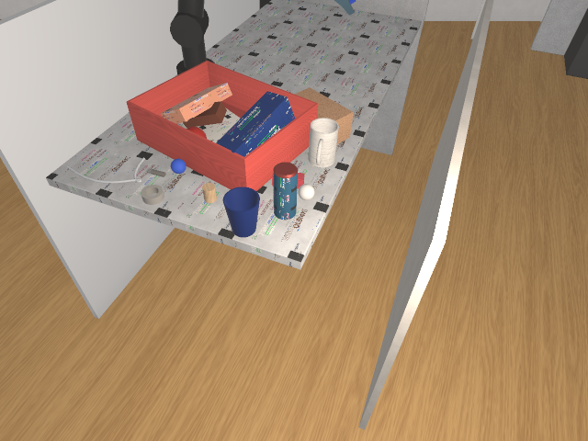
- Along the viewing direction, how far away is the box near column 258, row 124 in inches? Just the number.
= 38.9
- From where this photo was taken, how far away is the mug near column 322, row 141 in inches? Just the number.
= 41.4
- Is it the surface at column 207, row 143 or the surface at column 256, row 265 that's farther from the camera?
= surface at column 256, row 265
